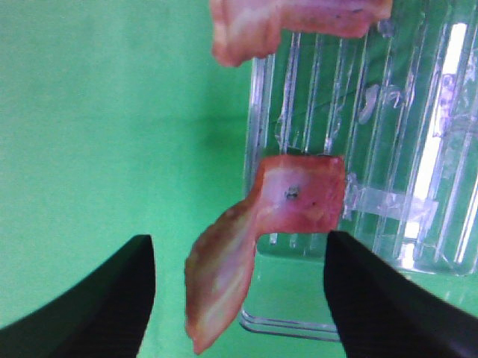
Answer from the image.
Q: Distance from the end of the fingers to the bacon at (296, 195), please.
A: 7.8 cm.
